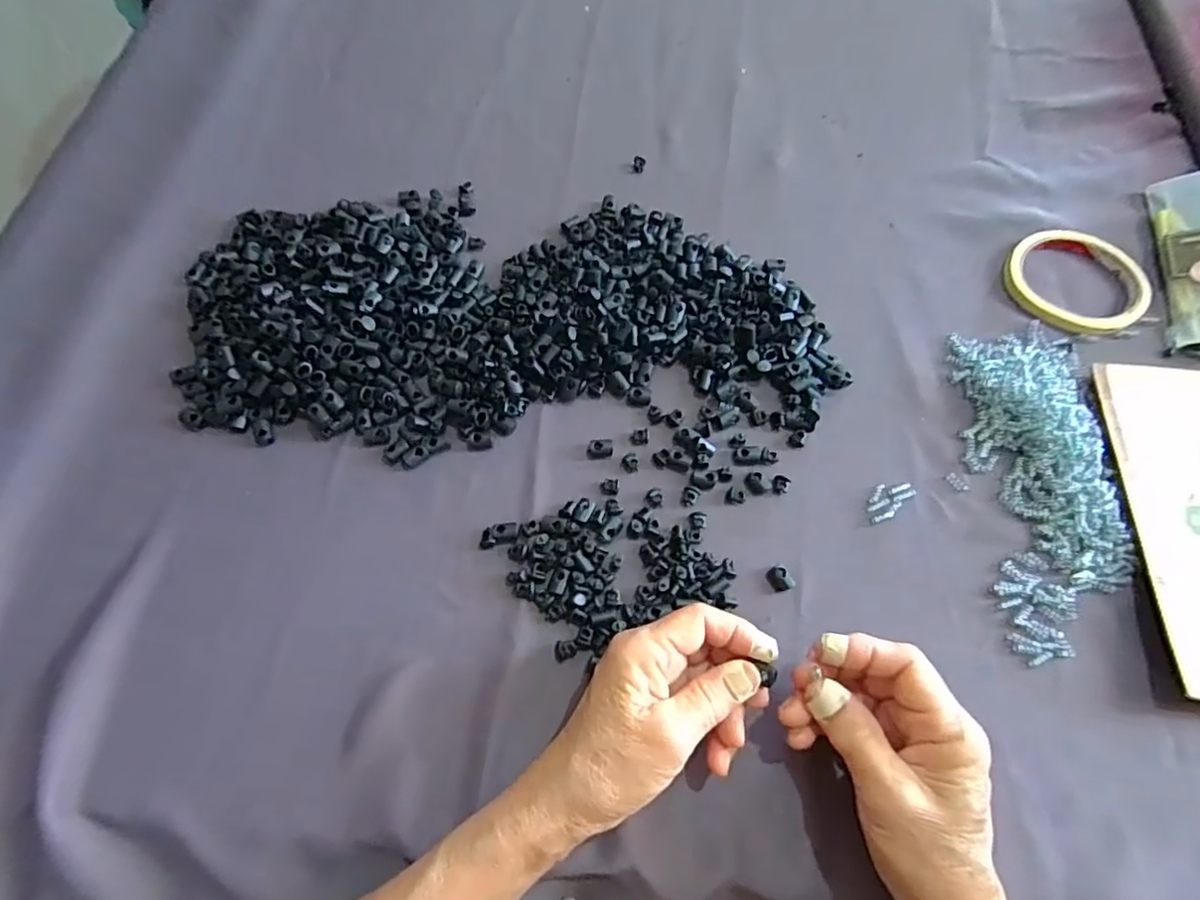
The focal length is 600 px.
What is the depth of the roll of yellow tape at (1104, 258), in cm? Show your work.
Edges: (1008, 254), (1148, 310)
Physical size ≈ 10.9 cm
Size in the image = √((1148 - 1008)² + (310 - 254)²) = 151 px
Depth = focal length × physical size / size in the image = 600 × 10.9 / 151 = 43.3 cm
